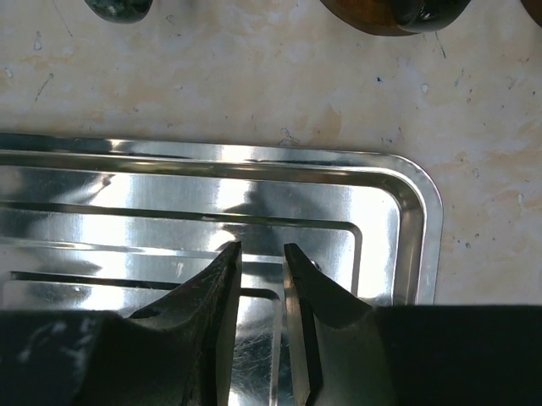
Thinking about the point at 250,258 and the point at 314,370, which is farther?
the point at 250,258

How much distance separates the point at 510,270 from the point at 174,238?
200 mm

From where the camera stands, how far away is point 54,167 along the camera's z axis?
0.19 meters

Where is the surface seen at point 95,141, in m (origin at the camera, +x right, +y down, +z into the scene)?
(-0.098, -0.036, 0.184)

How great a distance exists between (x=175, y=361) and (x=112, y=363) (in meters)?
0.02

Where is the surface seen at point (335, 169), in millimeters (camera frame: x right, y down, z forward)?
(36, -20, 183)

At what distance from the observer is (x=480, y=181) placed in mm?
189

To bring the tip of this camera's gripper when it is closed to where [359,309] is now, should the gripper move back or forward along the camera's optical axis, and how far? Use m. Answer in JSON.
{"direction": "back", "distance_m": 0.072}

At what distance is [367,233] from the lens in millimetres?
193

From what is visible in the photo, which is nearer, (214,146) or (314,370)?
(314,370)

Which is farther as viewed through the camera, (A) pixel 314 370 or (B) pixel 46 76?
(B) pixel 46 76

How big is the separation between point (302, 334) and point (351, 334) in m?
0.05

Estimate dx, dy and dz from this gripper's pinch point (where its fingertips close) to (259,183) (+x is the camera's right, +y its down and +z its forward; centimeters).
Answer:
(-0.3, -3.3, 4.3)

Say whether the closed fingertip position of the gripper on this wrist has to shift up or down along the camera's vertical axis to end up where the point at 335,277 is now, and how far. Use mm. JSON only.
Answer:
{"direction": "down", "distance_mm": 22}

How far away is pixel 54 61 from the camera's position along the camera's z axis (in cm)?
19.0

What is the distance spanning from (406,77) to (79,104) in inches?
7.43

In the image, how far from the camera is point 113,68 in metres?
0.19

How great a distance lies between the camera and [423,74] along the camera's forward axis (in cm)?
18.4

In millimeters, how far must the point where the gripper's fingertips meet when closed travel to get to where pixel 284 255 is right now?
50

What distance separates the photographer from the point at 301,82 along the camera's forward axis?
18.7cm

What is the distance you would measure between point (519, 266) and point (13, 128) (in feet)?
1.02

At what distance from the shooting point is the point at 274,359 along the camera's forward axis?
0.668 feet

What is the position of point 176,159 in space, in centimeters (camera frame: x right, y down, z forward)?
(-5.2, -2.6, 18.3)

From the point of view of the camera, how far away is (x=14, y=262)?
0.20m

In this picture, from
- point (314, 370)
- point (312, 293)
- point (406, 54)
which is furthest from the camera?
point (406, 54)

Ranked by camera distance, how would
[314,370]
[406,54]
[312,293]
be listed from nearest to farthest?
[314,370] < [312,293] < [406,54]

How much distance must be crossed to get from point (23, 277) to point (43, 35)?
0.14m
